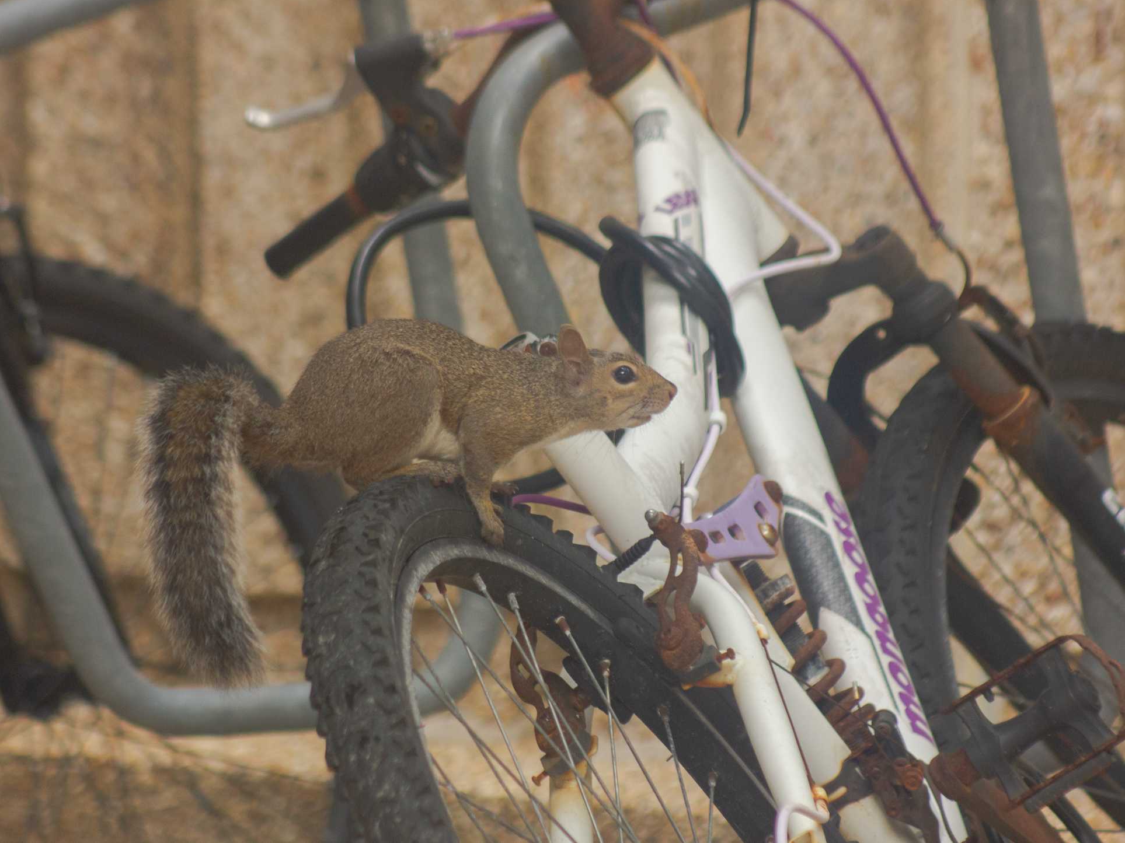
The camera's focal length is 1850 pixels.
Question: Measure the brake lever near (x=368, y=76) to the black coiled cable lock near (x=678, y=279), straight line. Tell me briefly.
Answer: Looks like 228 mm.

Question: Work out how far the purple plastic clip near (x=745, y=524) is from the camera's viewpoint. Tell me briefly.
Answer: Roughly 883 mm.

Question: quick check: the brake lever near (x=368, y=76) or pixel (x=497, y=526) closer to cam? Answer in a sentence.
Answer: The closer one is pixel (x=497, y=526).

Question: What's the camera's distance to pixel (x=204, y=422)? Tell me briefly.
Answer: 823 mm from the camera.

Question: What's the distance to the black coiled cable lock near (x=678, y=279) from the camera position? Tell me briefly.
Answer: Looks like 935 mm.

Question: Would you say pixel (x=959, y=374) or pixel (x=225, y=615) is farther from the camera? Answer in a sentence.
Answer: My answer is pixel (x=959, y=374).

